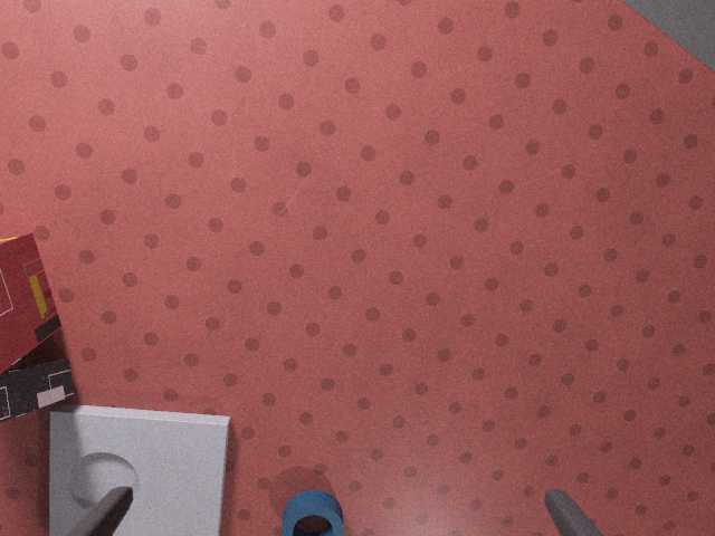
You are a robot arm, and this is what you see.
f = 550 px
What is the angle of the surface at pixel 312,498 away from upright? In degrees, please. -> 0
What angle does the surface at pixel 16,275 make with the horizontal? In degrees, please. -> 90
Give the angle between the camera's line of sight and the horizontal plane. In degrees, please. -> 76
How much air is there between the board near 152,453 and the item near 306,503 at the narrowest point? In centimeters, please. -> 5.0
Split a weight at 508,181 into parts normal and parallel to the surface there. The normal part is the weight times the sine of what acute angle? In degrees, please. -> 90
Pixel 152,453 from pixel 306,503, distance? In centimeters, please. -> 12.5
